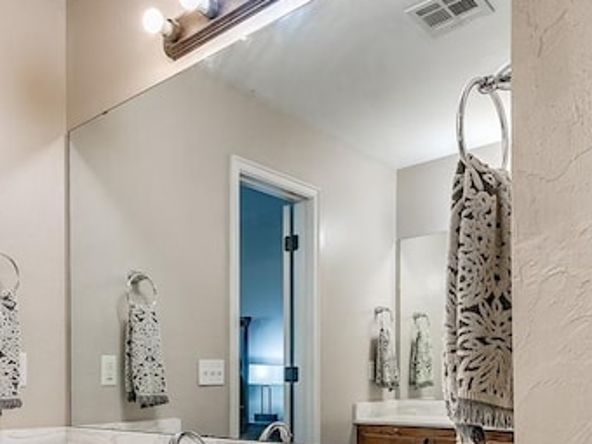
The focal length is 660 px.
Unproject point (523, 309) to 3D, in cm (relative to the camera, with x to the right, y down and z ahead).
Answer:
(31, 12, 93)

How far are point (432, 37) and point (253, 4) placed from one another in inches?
21.7

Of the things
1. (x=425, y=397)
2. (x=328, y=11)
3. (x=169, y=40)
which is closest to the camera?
(x=425, y=397)

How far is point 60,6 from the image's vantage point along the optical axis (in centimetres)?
241

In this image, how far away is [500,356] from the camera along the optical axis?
1.05 metres

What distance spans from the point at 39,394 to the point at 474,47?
5.47ft

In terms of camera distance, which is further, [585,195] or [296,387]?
[296,387]

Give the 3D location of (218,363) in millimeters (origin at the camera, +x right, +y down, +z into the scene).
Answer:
(-222, 403, 1850)

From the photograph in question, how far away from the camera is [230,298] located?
6.09 feet

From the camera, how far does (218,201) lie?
6.32 feet

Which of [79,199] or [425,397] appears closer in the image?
[425,397]

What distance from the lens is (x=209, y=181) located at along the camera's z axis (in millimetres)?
1961

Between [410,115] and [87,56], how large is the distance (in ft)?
4.31

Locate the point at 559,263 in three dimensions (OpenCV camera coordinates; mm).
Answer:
(342, 57, 910)

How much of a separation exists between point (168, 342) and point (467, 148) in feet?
3.53

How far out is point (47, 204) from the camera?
2.24m

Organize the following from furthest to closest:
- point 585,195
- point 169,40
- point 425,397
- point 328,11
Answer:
point 169,40 > point 328,11 > point 425,397 > point 585,195

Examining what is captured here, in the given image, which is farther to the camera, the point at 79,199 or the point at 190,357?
the point at 79,199

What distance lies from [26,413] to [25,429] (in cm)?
5

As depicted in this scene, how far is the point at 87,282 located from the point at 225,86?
0.83 metres

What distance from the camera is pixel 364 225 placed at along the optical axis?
1564 millimetres

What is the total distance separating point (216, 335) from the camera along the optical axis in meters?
1.87

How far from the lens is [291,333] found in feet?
5.56
